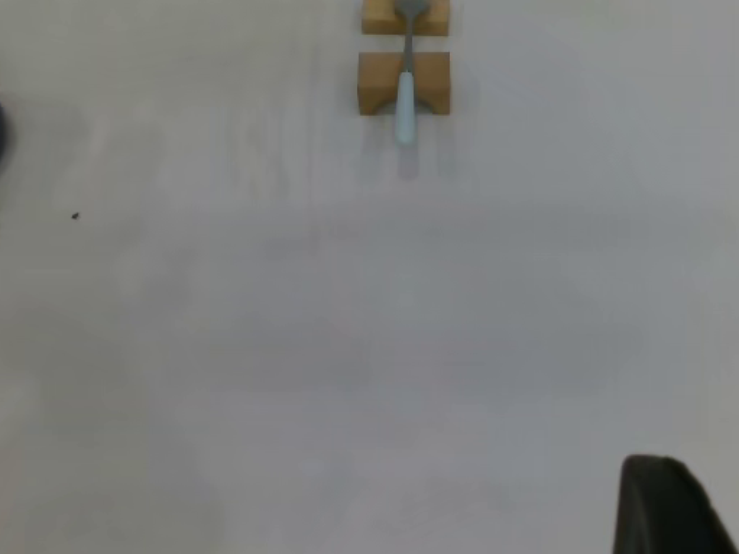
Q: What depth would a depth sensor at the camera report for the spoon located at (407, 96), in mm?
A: I'd say 556mm.
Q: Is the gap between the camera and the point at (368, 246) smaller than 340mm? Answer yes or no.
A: no
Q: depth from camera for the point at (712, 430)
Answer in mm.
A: I'd estimate 473mm.
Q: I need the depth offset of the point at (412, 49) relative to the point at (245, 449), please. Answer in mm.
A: The point at (412, 49) sits 135mm further back.
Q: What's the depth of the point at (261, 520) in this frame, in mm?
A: Its depth is about 460mm.
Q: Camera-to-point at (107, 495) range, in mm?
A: 470mm or so.
